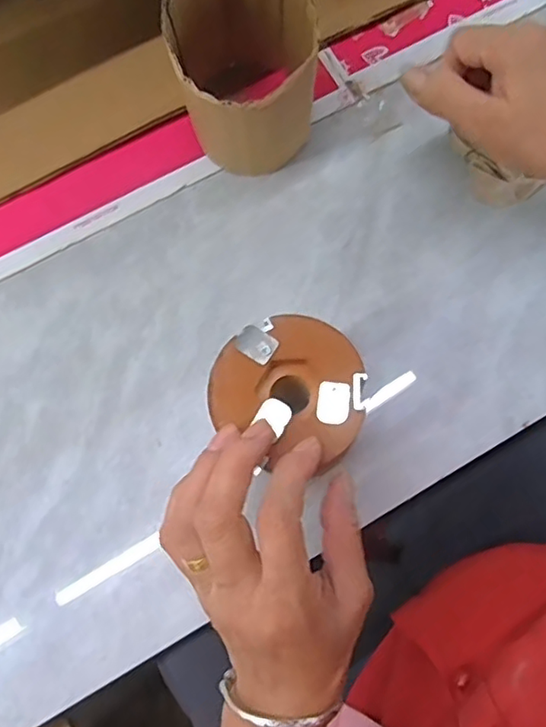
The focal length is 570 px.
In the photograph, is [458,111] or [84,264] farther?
[84,264]

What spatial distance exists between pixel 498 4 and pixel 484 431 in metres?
0.338

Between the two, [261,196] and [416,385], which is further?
[261,196]

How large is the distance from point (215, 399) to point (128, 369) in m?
0.132

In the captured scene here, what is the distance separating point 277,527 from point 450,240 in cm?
25.6

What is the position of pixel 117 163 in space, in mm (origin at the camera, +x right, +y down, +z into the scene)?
(-110, -145, 428)

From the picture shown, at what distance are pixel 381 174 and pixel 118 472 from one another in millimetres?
275

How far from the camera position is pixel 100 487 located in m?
0.378

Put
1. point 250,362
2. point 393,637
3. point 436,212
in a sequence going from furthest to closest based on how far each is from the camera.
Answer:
1. point 436,212
2. point 393,637
3. point 250,362

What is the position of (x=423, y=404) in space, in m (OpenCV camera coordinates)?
(0.101, 0.027, 0.373)

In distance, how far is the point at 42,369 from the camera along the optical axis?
0.401 metres

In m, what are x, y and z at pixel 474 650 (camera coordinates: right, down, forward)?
(0.117, 0.166, 0.319)

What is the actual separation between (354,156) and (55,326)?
0.244m

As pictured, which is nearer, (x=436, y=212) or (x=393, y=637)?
(x=393, y=637)

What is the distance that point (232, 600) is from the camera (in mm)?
242

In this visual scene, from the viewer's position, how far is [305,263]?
0.403 m

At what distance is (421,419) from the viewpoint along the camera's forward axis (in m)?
0.372

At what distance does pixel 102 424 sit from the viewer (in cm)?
38.7

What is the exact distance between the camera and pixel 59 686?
0.353 metres

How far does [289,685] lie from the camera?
0.250m

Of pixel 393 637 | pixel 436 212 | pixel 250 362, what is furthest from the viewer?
pixel 436 212

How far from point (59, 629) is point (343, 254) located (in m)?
0.300

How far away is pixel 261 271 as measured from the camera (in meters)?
0.404
